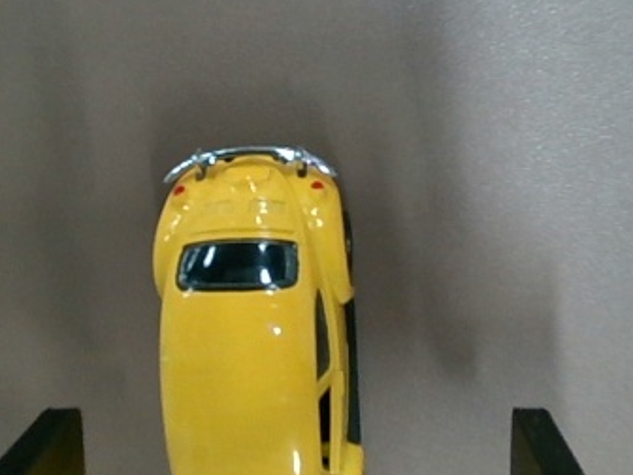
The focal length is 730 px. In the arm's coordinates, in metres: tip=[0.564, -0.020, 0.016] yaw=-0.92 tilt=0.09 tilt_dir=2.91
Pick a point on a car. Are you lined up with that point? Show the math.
Car: pixel (253, 366)
Going straight down, the gripper lands at: (299, 423)
Gap right in the image ≈ -0.009 m
Gap up in the image ≈ 0.017 m
Image right, in the arm's axes = (cos(yaw), sin(yaw)) = (cos(-0.92), sin(-0.92)) = (0.606, -0.796)
Image up, in the arm's axes = (-sin(yaw), cos(yaw)) = (0.796, 0.606)
Move = gap right * image right + gap up * image up = -0.009 * (0.606, -0.796) + 0.017 * (0.796, 0.606) = (0.008, 0.017) m
New position = tip + move = (0.564, -0.020) + (0.008, 0.017) = (0.572, -0.003) m
Distance to move = sqrt(0.008^2 + 0.017^2) = 0.019 m
Lined up (within 0.02 m)? 0.019 < 0.02, so yes
